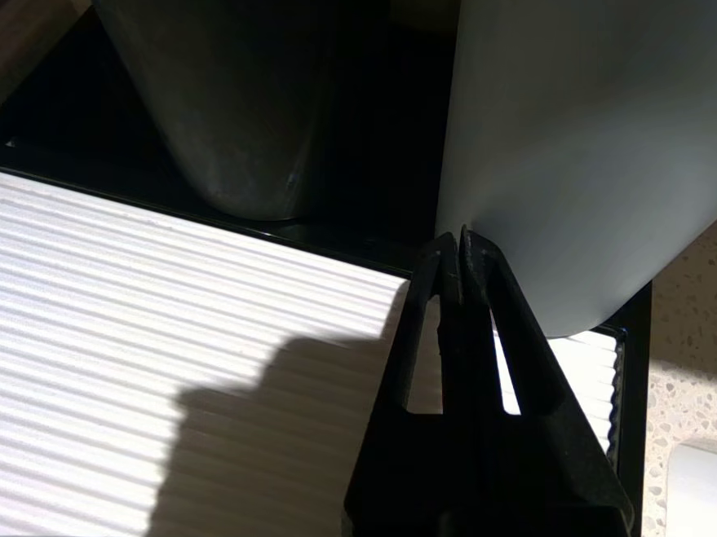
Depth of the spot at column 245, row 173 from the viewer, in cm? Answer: 14.2 cm.
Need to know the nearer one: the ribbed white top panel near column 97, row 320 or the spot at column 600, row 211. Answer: The spot at column 600, row 211.
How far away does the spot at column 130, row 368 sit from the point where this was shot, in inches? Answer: 5.5 in.
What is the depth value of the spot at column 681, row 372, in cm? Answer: 20.4 cm.
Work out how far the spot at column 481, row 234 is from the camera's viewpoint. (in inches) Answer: 5.0 in.
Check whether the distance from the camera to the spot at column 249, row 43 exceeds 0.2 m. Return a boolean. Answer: False
